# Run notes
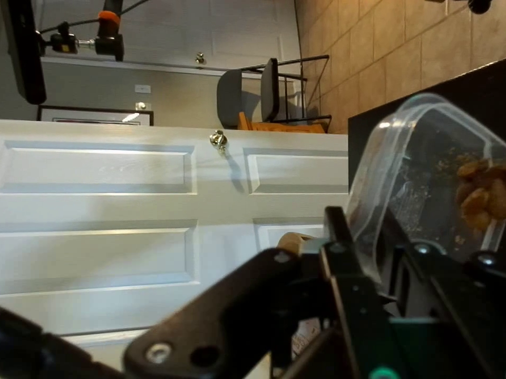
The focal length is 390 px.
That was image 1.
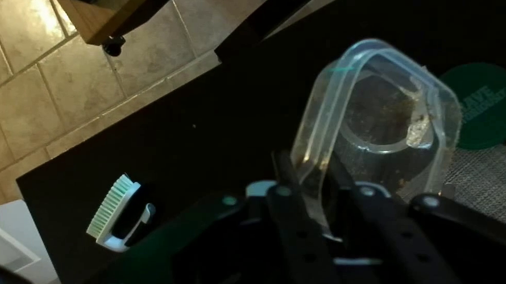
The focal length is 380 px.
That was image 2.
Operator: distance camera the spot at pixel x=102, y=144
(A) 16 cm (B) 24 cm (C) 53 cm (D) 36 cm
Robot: (C)
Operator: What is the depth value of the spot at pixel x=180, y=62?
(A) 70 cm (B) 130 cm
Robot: (B)
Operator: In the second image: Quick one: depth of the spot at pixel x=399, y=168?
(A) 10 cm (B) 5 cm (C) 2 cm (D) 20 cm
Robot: (D)
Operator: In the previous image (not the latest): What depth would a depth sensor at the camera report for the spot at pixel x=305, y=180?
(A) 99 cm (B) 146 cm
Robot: (B)
